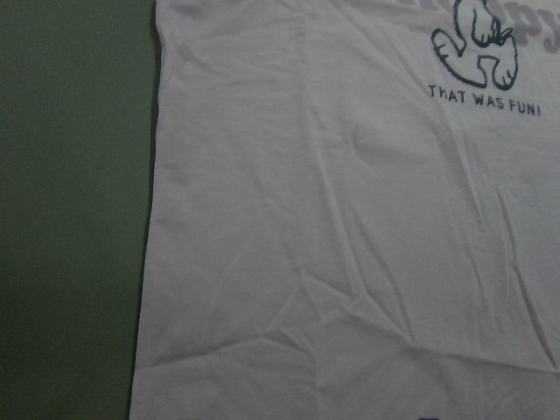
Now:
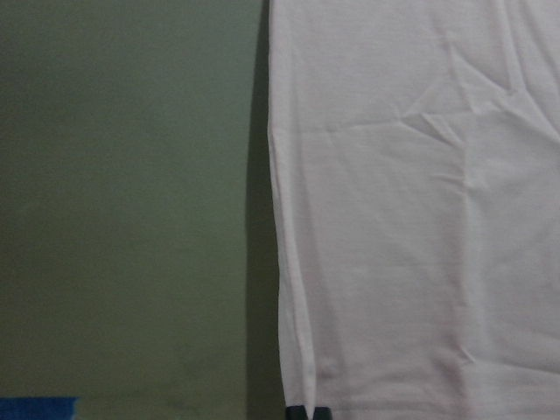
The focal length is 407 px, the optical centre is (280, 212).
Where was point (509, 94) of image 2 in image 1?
[351, 300]
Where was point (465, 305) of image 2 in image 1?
out of view
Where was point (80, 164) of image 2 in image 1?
out of view
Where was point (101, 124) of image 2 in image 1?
[6, 381]
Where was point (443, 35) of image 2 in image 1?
[294, 259]
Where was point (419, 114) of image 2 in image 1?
[277, 329]
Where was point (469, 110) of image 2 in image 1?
[319, 319]
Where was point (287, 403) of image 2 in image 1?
out of view
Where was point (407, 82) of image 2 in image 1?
[266, 304]
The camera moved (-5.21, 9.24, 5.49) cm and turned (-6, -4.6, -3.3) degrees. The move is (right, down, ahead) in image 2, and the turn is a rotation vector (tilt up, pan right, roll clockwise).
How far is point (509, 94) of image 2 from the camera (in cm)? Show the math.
Match in image 1: (351, 300)
Lens distortion: small
With the camera's turn undone = (351, 300) rotated by (6, 4.6, 3.3) degrees = (380, 262)
Parallax in y = 262 - 94 = 168 px
Pixels from centre = 262 - 212 = 50 px
Depth = (focal length · move down - pixels from centre · move ahead) / parallax = (407 · 9.24 - 50 · 5.49) / 168 = (3760.68 - 274.5) / 168 = 3486.18 / 168 = 20.8 cm
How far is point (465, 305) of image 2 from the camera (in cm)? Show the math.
Match in image 1: out of view, so can't triangulate
Estimated depth ≈ 19.4 cm
